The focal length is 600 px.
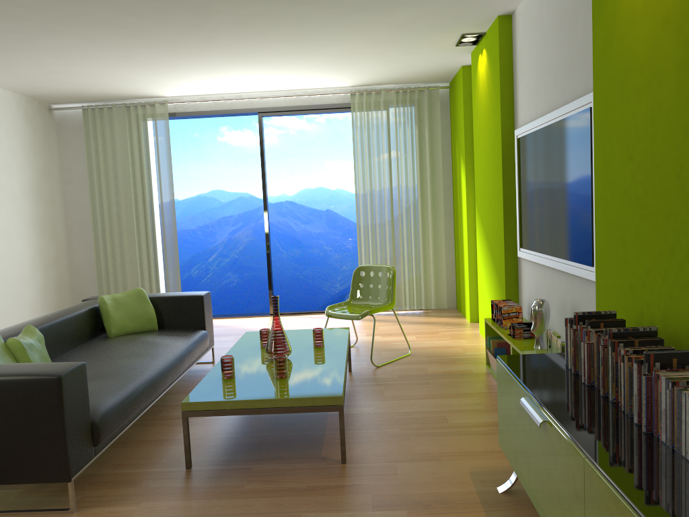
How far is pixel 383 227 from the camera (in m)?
6.98

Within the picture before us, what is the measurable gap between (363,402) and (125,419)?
149cm

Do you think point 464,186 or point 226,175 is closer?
point 464,186

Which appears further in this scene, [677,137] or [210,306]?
[210,306]

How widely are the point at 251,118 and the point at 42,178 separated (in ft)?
22.4

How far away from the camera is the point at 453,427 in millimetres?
3393

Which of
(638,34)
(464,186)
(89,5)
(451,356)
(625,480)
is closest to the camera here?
(625,480)

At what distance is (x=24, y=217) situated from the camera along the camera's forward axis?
249 inches

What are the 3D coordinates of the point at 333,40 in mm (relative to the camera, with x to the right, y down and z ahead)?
(-91, -1784, 4891)

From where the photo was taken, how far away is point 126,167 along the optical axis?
6.98 meters

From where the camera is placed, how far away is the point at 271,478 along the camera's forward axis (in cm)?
286

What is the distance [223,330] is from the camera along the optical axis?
21.4ft

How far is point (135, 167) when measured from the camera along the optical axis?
6963mm

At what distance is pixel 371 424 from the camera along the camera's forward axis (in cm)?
350

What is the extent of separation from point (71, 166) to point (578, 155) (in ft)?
19.8

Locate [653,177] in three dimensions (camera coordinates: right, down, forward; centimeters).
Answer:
(114, -30, 220)

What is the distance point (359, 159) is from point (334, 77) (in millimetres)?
1003

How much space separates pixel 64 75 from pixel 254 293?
817 centimetres

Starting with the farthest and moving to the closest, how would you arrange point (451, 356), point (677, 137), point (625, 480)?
point (451, 356) → point (677, 137) → point (625, 480)

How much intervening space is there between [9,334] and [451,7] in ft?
11.8

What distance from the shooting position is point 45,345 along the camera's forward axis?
3598 millimetres

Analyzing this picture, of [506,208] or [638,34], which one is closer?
[638,34]

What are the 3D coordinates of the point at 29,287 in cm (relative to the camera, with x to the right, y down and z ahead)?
(-336, 31, 635)
